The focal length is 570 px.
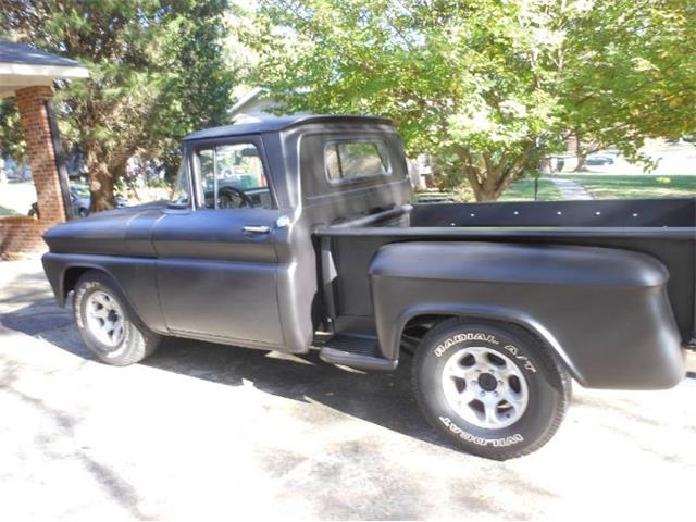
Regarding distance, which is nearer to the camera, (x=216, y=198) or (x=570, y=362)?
(x=570, y=362)

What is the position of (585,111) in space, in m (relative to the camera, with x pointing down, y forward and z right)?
(-1.61, 6.16, 2.56)

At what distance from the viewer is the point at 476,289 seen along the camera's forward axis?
2855 mm

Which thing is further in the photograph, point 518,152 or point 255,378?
point 518,152

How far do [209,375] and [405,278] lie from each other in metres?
2.11

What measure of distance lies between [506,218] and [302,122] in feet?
5.81

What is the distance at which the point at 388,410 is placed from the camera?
367cm

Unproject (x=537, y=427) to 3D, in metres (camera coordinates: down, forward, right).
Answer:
(0.84, 2.88, 0.96)

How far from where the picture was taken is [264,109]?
8.13 metres

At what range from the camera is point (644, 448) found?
3039 mm

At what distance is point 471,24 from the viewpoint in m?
5.59

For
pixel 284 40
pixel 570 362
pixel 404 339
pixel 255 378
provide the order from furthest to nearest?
pixel 284 40 → pixel 255 378 → pixel 404 339 → pixel 570 362

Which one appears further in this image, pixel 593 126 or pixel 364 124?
pixel 593 126

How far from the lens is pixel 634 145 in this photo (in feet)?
22.1

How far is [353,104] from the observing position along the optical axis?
6.44 meters

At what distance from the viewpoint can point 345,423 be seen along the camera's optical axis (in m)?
3.53

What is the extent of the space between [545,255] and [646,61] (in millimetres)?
3912

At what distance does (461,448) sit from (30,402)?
9.79ft

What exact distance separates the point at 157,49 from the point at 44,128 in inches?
149

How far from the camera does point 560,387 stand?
281 cm

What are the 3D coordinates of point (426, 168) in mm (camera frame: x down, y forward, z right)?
(-2960, 18234, 2510)

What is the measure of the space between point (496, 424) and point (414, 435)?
52cm

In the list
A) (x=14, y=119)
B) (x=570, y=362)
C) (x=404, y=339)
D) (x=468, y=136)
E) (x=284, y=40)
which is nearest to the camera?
(x=570, y=362)
